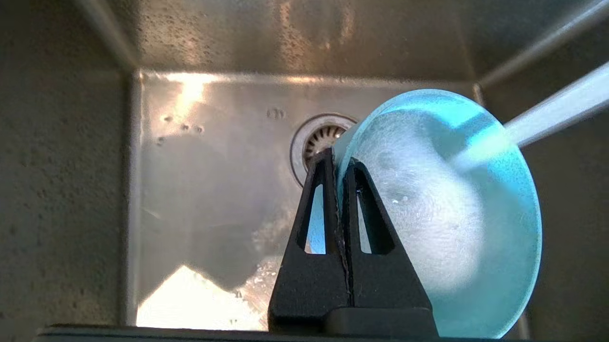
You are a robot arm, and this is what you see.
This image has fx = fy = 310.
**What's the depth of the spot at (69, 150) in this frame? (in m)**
0.234 meters.

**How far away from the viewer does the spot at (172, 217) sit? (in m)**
0.344 meters.

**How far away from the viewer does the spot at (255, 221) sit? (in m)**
0.363 meters.

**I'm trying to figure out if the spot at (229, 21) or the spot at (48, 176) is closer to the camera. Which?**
The spot at (48, 176).

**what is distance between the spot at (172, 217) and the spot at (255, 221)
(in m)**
0.092 meters.

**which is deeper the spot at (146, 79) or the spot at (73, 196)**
The spot at (146, 79).

